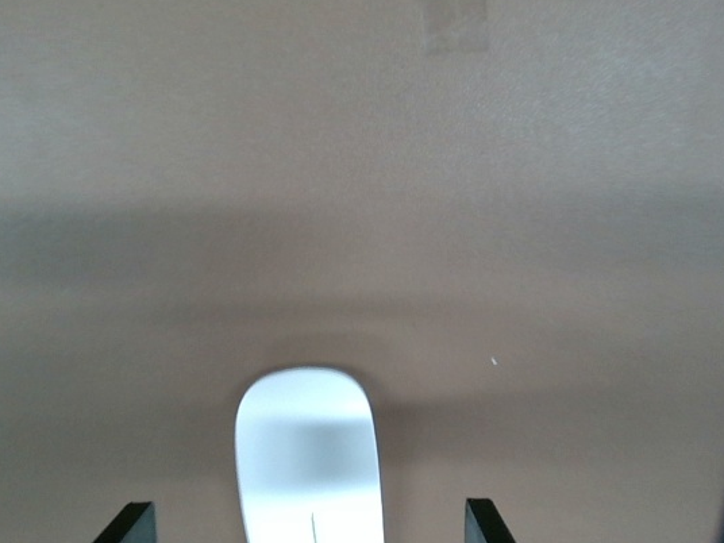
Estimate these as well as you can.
Q1. How far must the jaws travel forward to reach the level of the mouse @ x=309, y=484?
A1. ~5.7 cm

Q2. Compute the lateral displacement of the mouse @ x=309, y=484 from the center of the fingertips.
A2. 0.5 cm to the left

